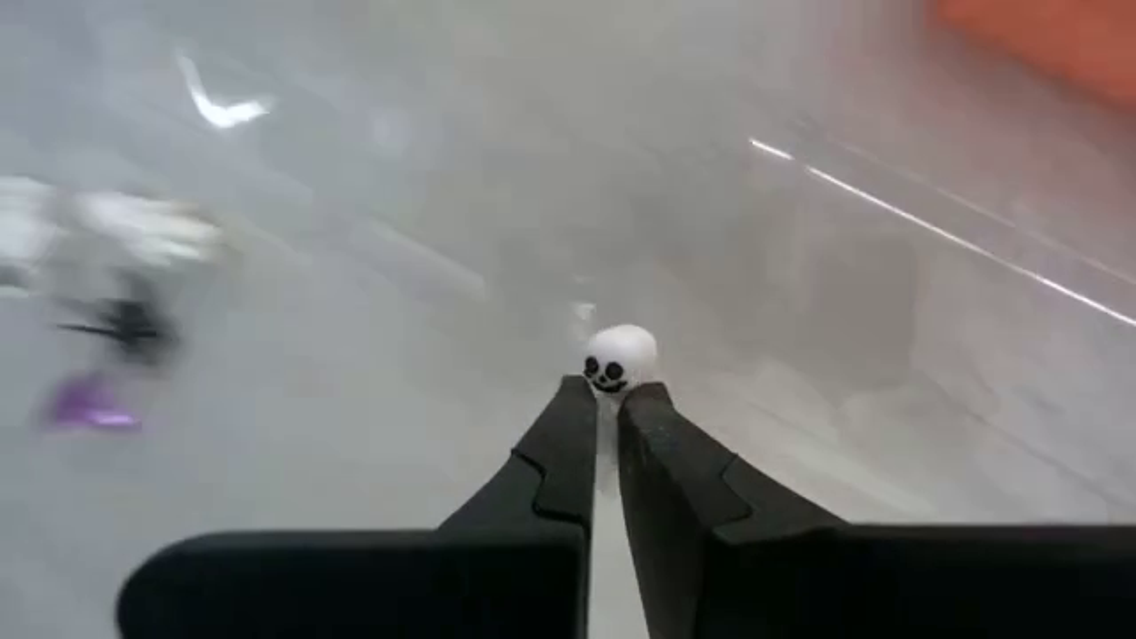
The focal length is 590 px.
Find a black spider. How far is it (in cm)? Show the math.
Pixel: (135, 325)
Endpoints: (104, 304), (153, 365)
Apparent size = √((153 - 104)² + (365 - 304)²) = 78 px
Actual size ≈ 2.4 cm
Distance = focal length × actual size / apparent size = 590 × 2.4 / 78 = 18.2 cm
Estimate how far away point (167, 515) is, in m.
0.191
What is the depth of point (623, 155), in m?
0.141
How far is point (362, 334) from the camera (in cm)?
16.4
